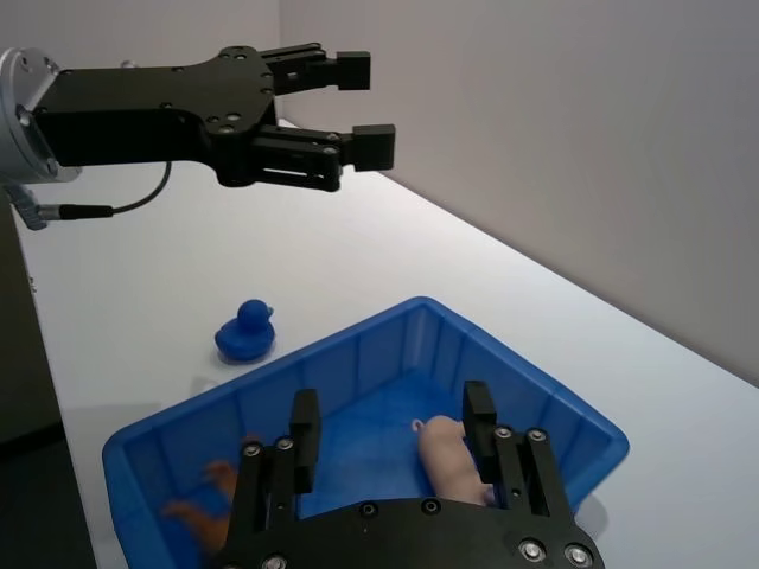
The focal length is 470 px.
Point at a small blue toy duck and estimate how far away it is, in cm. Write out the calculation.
Location: (246, 333)
Endpoints: (225, 361), (272, 309)
Apparent span = √((272 - 225)² + (361 - 309)²) = 70 px
True span ≈ 5.8 cm
Distance from the camera = focal length · true span / apparent span = 470 · 5.8 / 70 = 38.9 cm
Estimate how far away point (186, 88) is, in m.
0.207
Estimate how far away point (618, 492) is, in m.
0.319
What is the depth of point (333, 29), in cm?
77.6
